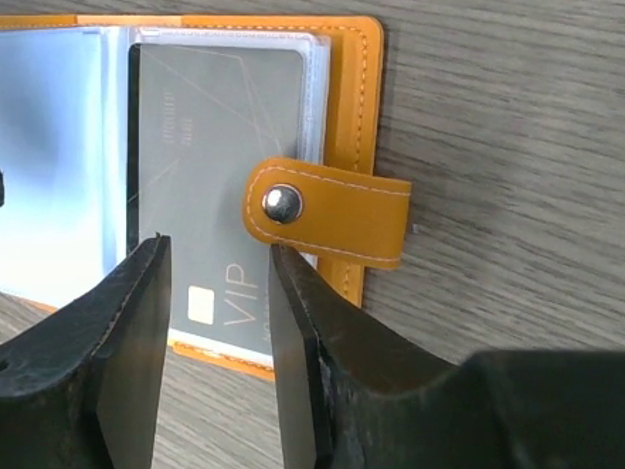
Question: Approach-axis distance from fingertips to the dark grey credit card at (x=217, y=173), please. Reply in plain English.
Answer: 1.2 in.

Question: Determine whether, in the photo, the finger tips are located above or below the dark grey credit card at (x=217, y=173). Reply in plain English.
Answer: In the photo, the finger tips are below the dark grey credit card at (x=217, y=173).

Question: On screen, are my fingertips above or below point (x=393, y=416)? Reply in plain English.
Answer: The fingertips appear above point (x=393, y=416) in the 2D image.

